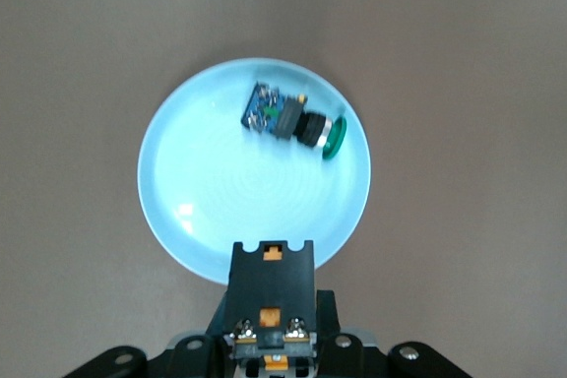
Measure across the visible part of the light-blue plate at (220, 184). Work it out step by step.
True span ≈ 18.2 cm
Edges: (139, 187), (367, 147)
Apparent span = √((367 − 139)² + (187 − 147)²) = 231 px
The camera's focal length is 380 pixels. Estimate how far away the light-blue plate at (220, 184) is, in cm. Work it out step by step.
Depth = focal length × true span / apparent span = 380 × 18.2 / 231 = 29.9 cm
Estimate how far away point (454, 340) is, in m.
0.398
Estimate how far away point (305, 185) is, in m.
0.328
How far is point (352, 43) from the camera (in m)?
0.314
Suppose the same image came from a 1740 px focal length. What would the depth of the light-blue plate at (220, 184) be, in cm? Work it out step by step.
Depth = focal length × true span / apparent span = 1740 × 18.2 / 231 = 137.1 cm
